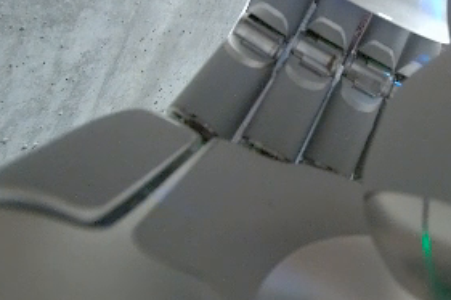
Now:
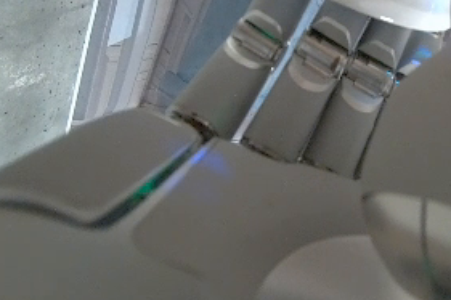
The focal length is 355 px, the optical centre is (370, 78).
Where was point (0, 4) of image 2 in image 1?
[117, 108]
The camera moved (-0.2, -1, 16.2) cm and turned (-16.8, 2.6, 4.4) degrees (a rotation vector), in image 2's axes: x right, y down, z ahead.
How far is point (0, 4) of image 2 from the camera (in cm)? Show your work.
Match in image 1: (117, 108)
Lens distortion: small, but non-square pixels can throw off triangulation
Depth by eye: about 51.1 cm
